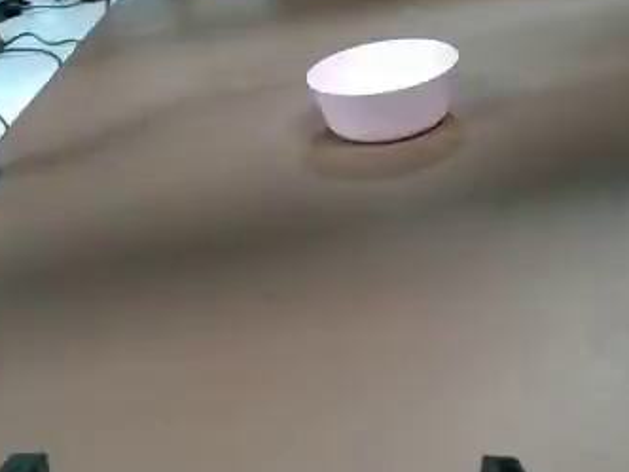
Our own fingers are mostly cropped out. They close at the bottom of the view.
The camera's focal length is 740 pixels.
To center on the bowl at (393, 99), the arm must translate right.
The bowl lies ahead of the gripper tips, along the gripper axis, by 39.6 centimeters.
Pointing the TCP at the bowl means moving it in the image up.
